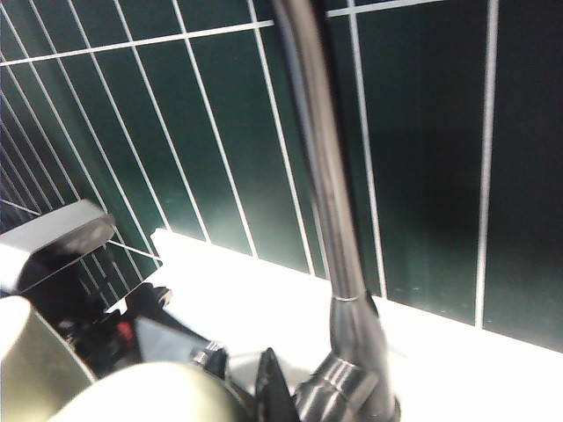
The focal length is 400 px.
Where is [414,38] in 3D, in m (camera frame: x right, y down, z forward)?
(0.075, -0.101, 0.237)

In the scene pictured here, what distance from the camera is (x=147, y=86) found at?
0.420 metres

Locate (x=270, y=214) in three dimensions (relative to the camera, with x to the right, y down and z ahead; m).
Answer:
(-0.017, 0.005, 0.416)

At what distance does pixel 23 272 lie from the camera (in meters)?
0.220

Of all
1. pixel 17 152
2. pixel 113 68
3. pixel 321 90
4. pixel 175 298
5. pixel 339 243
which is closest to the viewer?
pixel 321 90

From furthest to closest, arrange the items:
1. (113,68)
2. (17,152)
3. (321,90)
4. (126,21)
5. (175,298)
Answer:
(17,152) > (175,298) > (113,68) > (126,21) > (321,90)

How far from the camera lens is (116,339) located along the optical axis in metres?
0.270

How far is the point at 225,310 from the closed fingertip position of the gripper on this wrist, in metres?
0.394

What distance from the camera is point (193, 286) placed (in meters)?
0.525

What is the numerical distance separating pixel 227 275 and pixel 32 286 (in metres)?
0.275

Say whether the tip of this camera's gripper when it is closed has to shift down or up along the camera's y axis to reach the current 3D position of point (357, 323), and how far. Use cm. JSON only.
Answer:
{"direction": "down", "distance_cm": 4.2}

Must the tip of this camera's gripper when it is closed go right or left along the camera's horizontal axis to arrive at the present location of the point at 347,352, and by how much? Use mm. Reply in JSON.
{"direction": "right", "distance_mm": 52}

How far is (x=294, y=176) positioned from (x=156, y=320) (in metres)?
0.171

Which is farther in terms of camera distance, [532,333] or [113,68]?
[113,68]

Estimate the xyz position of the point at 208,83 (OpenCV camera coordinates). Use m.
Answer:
(-0.071, -0.114, 0.364)

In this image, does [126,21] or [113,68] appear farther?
[113,68]

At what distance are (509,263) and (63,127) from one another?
1.936ft

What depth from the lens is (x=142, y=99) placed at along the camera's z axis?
43.7 cm

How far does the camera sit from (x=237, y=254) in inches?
19.63

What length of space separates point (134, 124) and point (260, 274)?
0.232 meters

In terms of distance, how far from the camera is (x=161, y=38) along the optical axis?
1.206 feet

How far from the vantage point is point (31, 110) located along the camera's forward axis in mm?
616

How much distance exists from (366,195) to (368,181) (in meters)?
0.014

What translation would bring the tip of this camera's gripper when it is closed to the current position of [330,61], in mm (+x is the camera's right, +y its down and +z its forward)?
(30, -109, 97)

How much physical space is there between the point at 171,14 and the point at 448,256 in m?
0.302

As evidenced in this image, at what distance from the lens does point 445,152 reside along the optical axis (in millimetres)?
262
